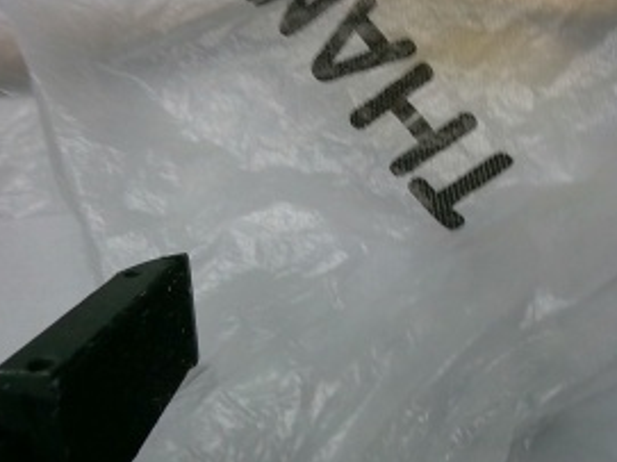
Q: Tell me how far into the scene point column 10, row 155 sits, measured from the camera.
A: 18.8 centimeters.
Q: Let me know whether point column 237, row 449 is farther from the camera than 30 centimeters.
A: No.
Q: What is the depth value of point column 194, row 353?
A: 9.1 centimeters.
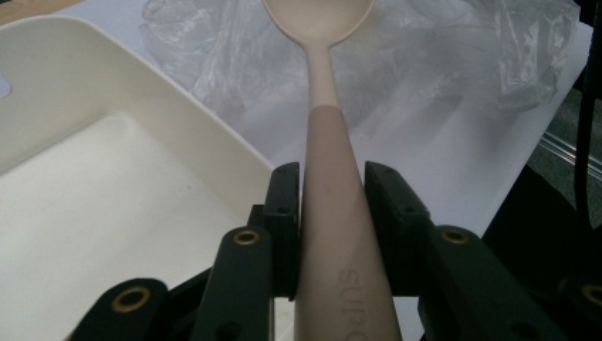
Q: Tell me how far into the scene point column 527, row 149 sits, measured from the camera.
A: 29.7 centimeters.
Q: Let me know whether point column 537, row 31 is farther from the camera than 20 centimeters.
A: Yes.
Q: What is the depth value of point column 487, row 120?
A: 31.5 centimeters.
